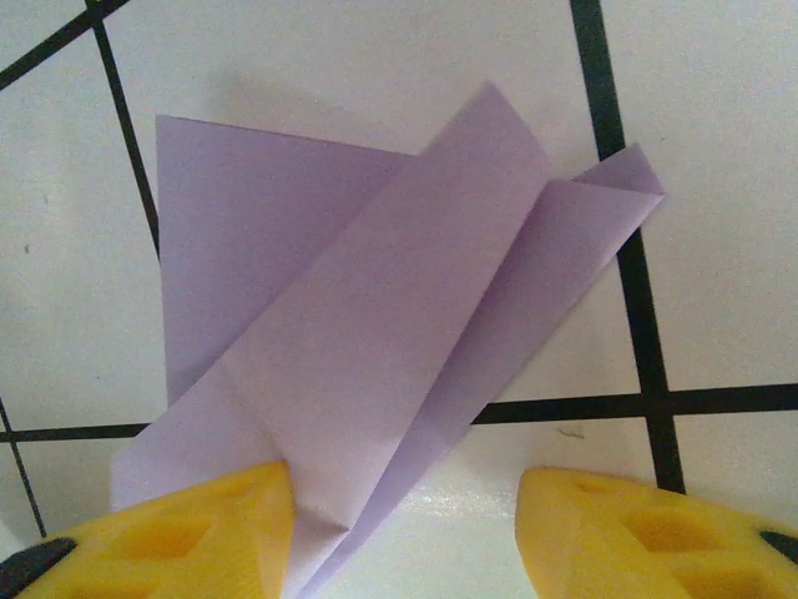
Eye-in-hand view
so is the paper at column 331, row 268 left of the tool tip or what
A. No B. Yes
B. Yes

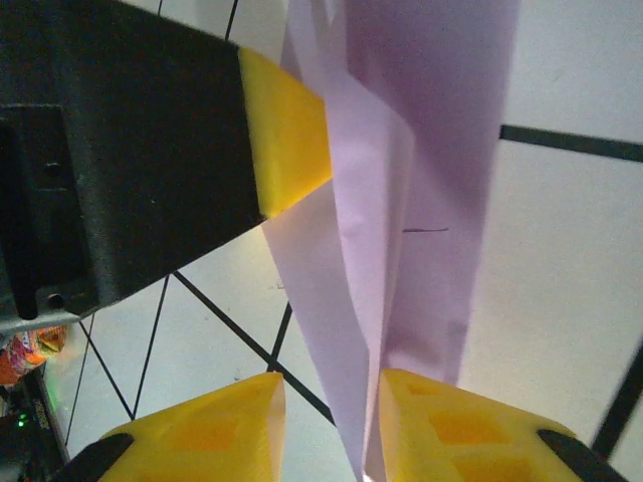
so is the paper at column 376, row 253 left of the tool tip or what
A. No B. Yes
A. No

